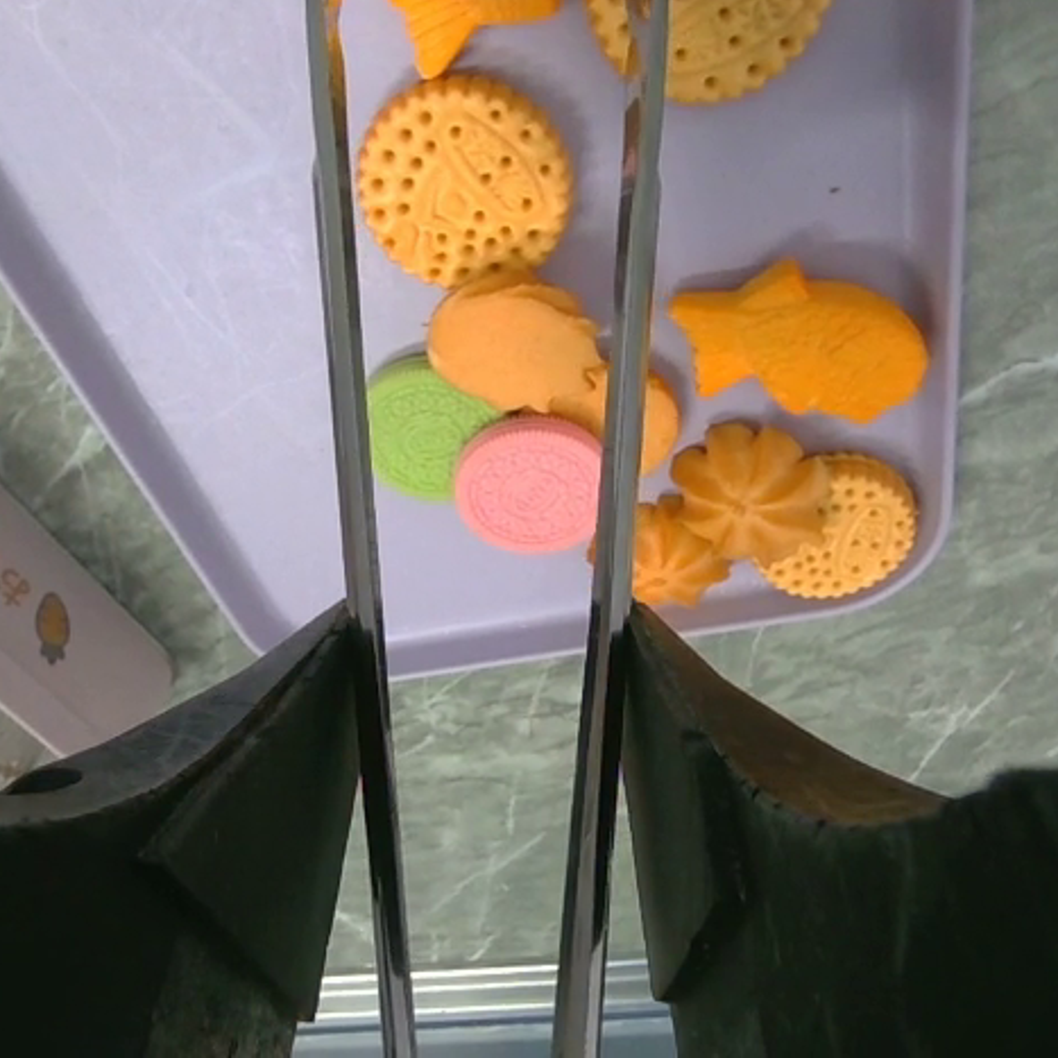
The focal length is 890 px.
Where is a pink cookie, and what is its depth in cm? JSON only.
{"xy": [529, 474], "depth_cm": 23.8}
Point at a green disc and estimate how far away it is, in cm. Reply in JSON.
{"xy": [422, 417], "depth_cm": 23.7}
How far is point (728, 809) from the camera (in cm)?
7.0
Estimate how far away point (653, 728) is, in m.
0.103
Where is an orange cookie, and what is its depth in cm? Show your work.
Position in the image: (463, 161)
Endpoints: (439, 80), (486, 269)
Apparent size = √((486 - 439)² + (269 - 80)²) = 195 px
True size ≈ 4.1 cm
Depth = focal length × true size / apparent size = 890 × 4.1 / 195 = 18.7 cm
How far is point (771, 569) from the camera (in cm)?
26.2
